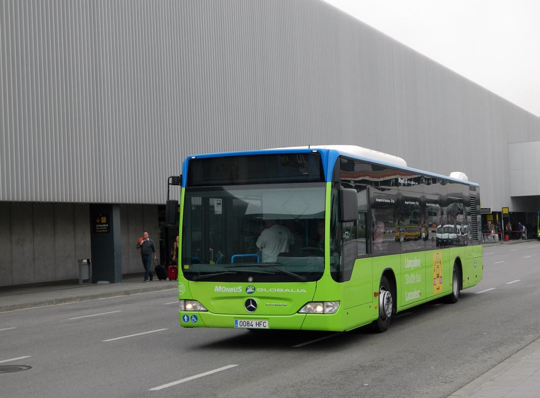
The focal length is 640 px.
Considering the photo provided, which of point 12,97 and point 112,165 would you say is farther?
point 112,165

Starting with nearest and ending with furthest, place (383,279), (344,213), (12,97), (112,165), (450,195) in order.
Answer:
(344,213) → (383,279) → (450,195) → (12,97) → (112,165)

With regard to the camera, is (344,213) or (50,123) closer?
(344,213)

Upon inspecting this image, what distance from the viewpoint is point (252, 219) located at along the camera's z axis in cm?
908

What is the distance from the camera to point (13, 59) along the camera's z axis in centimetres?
2166

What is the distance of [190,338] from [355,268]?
10.2 ft

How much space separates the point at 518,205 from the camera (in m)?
71.5

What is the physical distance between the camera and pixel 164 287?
22922mm

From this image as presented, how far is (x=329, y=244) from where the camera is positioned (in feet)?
28.5

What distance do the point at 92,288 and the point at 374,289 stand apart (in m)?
15.3

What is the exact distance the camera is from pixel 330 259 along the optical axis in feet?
28.5

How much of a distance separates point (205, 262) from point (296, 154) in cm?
203

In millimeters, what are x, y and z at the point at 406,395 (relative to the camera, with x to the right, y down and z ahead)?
(1365, 1973, 6441)

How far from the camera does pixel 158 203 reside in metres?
27.5

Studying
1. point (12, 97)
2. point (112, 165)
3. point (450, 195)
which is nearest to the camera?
point (450, 195)

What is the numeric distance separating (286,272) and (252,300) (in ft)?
2.10

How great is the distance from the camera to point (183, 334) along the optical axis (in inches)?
432

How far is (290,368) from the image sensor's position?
26.0 ft

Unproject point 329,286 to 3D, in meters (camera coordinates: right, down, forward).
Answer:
(0.80, 1.18, 8.65)

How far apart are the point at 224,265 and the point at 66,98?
1670 cm

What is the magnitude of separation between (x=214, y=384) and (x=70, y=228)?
74.3 ft

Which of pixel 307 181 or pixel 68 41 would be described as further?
pixel 68 41

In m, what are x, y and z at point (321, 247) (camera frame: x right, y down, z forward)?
(0.70, 0.66, 8.73)
